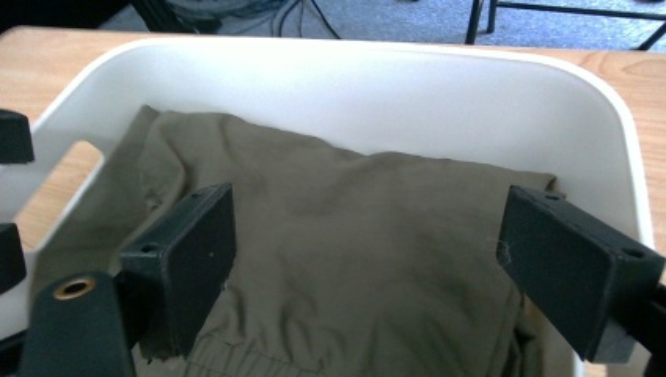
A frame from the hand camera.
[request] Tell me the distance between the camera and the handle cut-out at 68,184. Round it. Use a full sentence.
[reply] The camera's distance to the handle cut-out at 68,184 comes out to 30 centimeters.
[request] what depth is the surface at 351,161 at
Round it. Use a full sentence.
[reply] From the lens, the surface at 351,161 is about 22 centimeters away.
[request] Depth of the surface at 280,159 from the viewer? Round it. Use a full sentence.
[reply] The distance from the camera to the surface at 280,159 is 23 centimeters.
